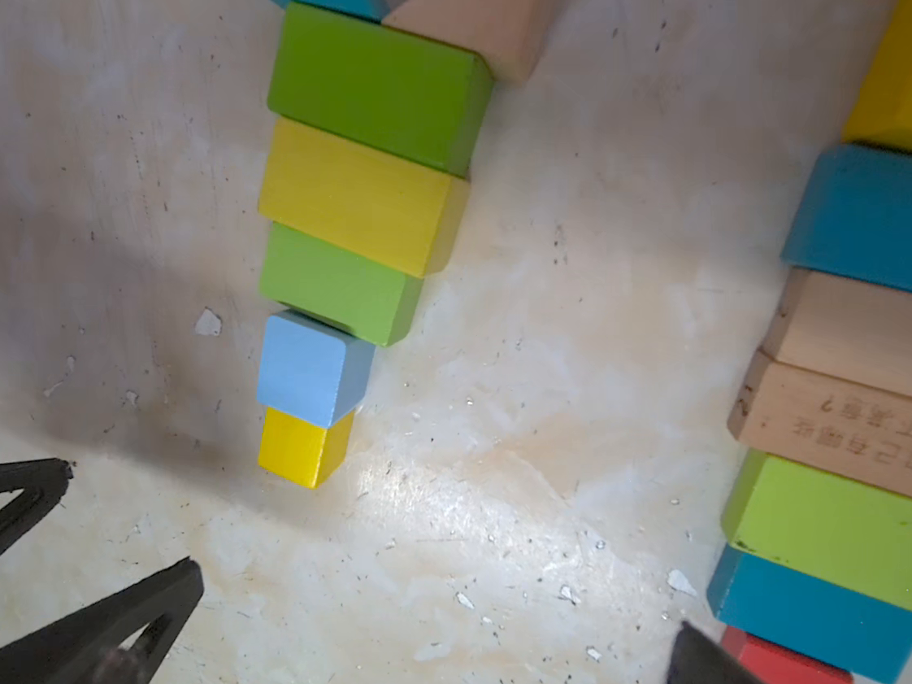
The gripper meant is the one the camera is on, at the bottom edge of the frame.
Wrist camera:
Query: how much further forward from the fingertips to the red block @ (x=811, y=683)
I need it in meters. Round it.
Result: 0.05 m.
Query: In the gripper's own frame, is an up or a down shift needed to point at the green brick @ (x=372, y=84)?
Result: Up.
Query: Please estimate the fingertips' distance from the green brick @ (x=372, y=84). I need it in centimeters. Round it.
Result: 14 cm.
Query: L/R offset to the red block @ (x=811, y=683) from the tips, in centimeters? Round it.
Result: 12 cm to the right.
